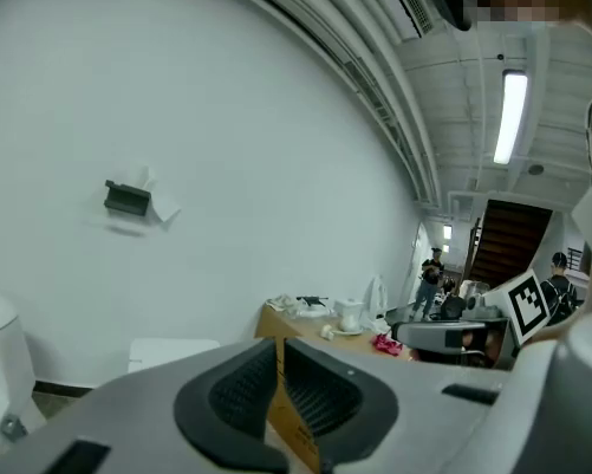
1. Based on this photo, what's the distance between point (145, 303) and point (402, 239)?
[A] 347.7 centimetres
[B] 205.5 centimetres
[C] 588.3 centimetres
A
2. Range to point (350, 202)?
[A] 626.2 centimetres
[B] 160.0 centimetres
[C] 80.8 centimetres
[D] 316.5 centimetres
B
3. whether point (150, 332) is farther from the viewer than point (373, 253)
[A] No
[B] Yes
A
